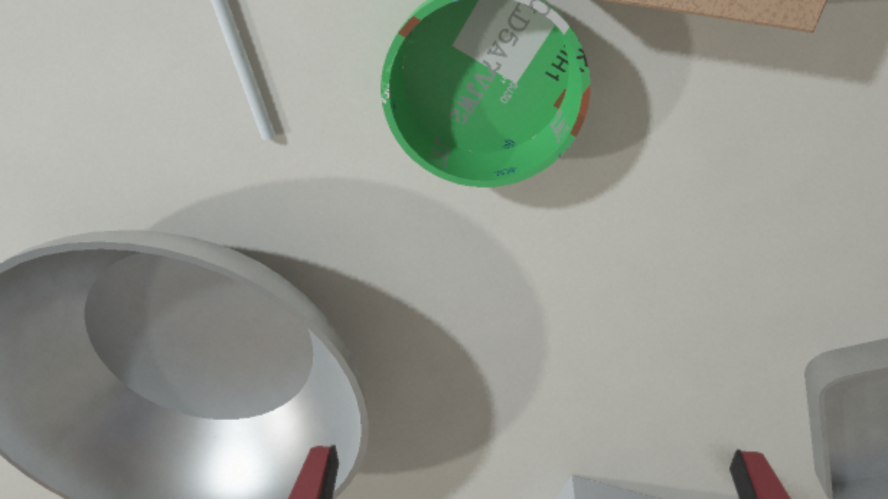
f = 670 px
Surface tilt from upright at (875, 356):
0 deg
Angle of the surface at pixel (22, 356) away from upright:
36 deg
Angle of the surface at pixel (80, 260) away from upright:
43 deg
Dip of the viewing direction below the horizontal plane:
56 deg
